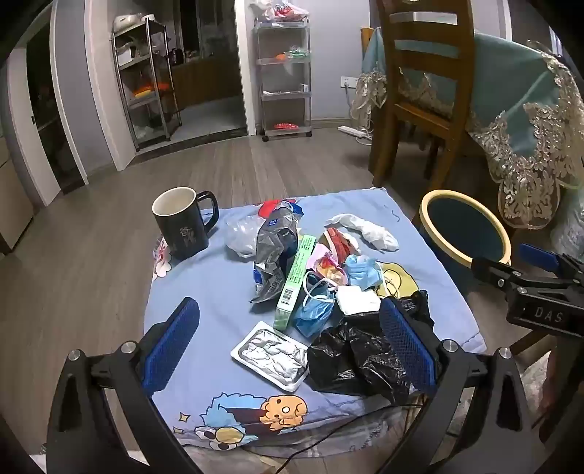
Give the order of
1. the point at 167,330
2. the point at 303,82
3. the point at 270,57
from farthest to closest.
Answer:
1. the point at 303,82
2. the point at 270,57
3. the point at 167,330

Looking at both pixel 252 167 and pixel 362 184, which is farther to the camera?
pixel 252 167

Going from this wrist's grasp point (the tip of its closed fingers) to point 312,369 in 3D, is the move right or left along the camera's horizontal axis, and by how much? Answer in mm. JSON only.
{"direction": "right", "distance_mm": 25}

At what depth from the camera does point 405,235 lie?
1.341 feet

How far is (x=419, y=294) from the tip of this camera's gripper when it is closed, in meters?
0.157

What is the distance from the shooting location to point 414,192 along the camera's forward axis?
37.15 inches

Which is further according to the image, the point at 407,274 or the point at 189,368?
the point at 407,274

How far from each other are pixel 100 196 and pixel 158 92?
1.027 m

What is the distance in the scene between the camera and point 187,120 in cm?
224.4

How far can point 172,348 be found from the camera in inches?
3.00

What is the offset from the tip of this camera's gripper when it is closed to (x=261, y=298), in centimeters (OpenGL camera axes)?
(-3.8, -4.9, -17.3)

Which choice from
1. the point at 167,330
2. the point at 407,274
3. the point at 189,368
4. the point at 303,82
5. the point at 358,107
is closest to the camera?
the point at 167,330

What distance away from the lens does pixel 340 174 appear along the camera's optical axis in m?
1.059

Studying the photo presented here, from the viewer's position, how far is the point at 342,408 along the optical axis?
204 mm

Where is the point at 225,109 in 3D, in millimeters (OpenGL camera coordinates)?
(-793, 1597, -2377)

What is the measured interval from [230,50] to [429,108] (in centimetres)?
310.6

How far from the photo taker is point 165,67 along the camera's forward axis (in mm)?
1827

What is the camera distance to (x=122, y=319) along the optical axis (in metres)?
0.531

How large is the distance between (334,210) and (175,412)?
0.467m

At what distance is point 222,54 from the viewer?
2.294m

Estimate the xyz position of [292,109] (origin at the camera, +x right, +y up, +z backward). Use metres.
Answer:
(0.022, 0.925, -1.420)

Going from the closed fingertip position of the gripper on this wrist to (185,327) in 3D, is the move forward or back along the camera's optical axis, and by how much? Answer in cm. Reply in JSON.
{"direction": "back", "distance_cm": 4.0}

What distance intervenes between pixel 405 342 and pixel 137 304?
0.750 meters

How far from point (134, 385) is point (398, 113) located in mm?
956

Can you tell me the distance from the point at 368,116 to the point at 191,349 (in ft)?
3.482

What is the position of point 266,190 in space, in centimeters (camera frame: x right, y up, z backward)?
(-10.3, 21.5, -97.8)

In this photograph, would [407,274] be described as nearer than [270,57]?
Yes
